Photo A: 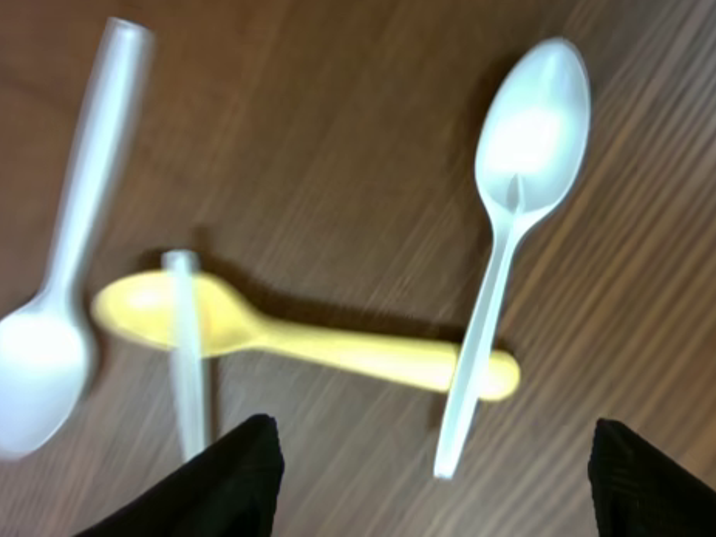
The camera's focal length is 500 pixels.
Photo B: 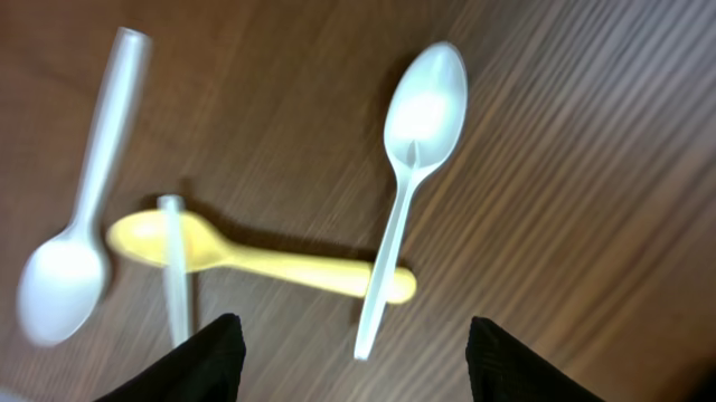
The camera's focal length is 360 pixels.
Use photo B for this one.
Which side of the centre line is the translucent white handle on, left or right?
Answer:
Left.
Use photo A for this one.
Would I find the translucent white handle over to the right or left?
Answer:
Left.
